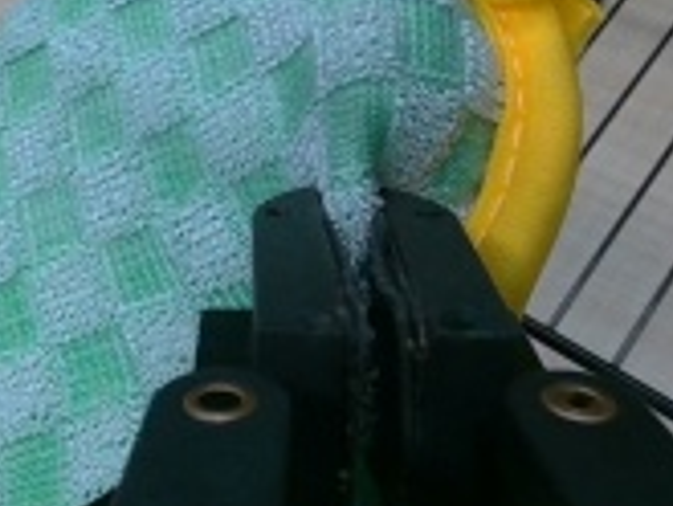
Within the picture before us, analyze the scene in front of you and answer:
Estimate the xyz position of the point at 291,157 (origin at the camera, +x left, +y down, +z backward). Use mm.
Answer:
(6, -12, -113)

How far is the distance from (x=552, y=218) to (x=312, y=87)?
0.04m

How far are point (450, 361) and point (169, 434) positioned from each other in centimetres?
2.5

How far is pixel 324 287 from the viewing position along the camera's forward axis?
84 mm

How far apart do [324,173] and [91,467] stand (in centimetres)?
4.7

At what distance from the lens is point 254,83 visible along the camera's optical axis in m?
0.12

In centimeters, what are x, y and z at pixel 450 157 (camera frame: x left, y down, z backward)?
(-1.5, -1.3, -12.1)

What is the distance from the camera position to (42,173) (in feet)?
0.45

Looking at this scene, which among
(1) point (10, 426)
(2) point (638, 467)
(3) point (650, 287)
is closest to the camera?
(2) point (638, 467)

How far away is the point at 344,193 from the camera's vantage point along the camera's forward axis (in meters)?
0.11

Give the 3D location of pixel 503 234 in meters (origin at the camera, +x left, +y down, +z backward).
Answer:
(-0.022, -0.003, -0.122)

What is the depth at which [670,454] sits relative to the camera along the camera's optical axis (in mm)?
67

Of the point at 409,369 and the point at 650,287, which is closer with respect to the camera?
the point at 409,369

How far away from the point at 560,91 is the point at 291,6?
0.136ft

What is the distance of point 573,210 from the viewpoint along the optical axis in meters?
0.28

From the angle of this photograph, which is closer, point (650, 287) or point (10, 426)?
point (10, 426)

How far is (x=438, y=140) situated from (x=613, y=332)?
15.9 cm

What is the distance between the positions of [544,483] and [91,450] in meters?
0.07

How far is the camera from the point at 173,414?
0.228ft

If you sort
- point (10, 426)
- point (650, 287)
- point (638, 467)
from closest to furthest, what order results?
point (638, 467)
point (10, 426)
point (650, 287)

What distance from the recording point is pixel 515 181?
124mm

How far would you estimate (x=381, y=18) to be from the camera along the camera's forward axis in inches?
4.38
